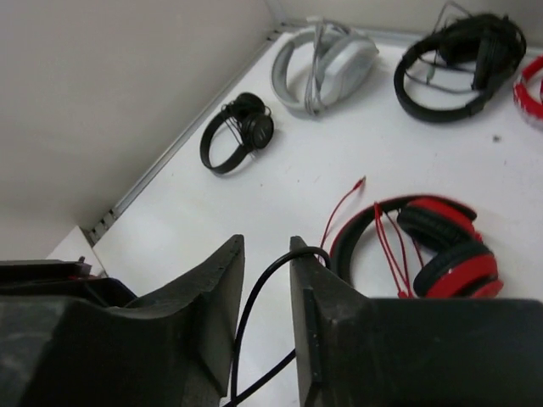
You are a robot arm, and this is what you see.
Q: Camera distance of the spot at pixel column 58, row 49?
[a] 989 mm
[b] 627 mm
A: b
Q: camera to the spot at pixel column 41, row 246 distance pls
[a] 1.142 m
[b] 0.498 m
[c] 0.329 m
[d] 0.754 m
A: d
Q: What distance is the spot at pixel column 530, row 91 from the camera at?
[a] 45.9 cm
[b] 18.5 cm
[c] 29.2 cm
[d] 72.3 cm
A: a
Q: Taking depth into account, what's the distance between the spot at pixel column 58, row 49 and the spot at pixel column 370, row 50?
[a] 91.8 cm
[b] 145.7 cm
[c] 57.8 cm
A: c
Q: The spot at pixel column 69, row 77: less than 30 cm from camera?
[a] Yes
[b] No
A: b
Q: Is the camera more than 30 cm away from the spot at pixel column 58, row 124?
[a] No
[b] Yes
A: b
